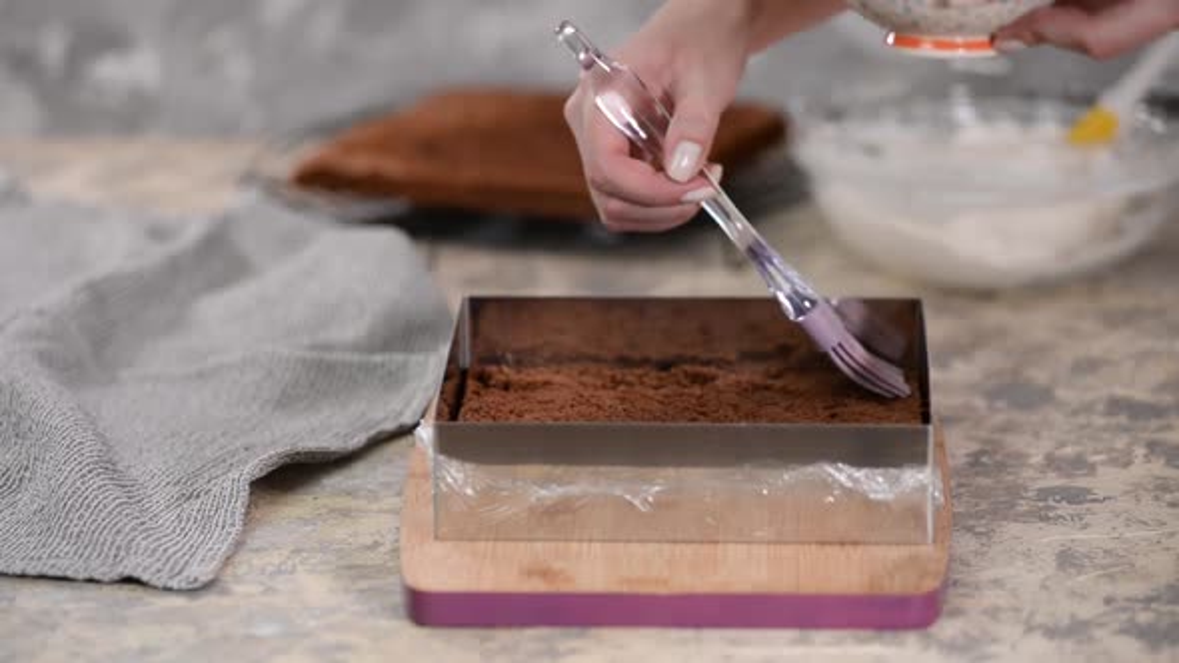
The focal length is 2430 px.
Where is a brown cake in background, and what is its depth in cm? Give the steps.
Location: (492, 154)
Edge pixels: (296, 166), (784, 134)
Span in pixels = sqrt((784 - 296)^2 + (166 - 134)^2) = 489 px
Actual span ≈ 28.4 cm
Distance = focal length * actual span / span in pixels = 2430 * 28.4 / 489 = 141.1 cm
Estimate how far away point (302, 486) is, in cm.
107.6
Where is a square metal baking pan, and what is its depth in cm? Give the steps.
Location: (670, 454)
Edge pixels: (418, 434), (934, 478)
Span in pixels = sqrt((934 - 418)^2 + (478 - 434)^2) = 518 px
Actual span ≈ 20.6 cm
Distance = focal length * actual span / span in pixels = 2430 * 20.6 / 518 = 96.6 cm
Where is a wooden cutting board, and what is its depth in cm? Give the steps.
Location: (666, 578)
Edge pixels: (402, 570), (946, 582)
Span in pixels = sqrt((946 - 402)^2 + (582 - 570)^2) = 544 px
Actual span ≈ 21.2 cm
Distance = focal length * actual span / span in pixels = 2430 * 21.2 / 544 = 94.7 cm
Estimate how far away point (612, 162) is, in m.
1.028
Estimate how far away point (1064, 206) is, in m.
1.255
